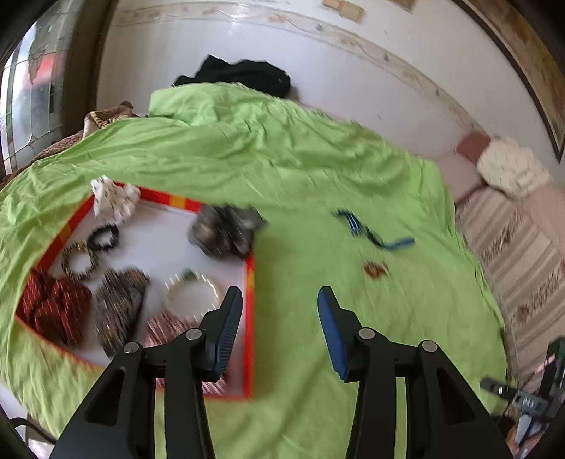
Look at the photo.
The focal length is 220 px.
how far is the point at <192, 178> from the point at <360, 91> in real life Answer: approx. 30.0 in
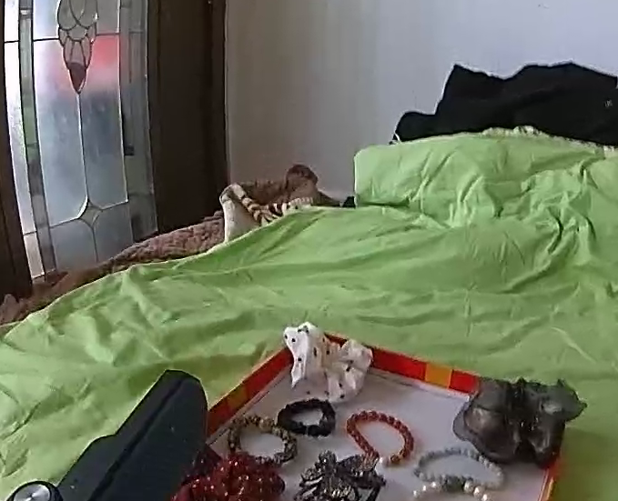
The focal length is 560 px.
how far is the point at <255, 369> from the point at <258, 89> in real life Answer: approx. 39.5 in
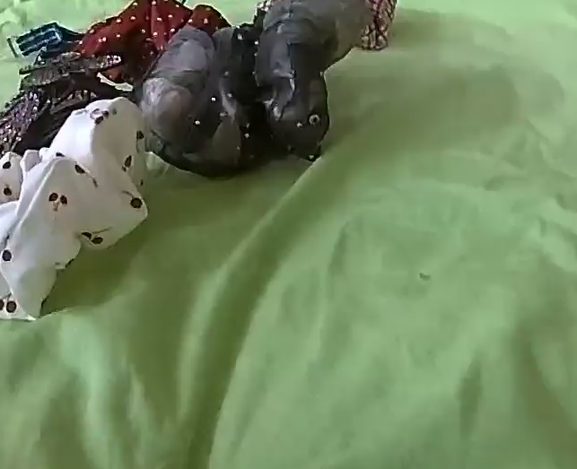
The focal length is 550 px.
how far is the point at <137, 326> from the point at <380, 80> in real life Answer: approx. 6.9 in
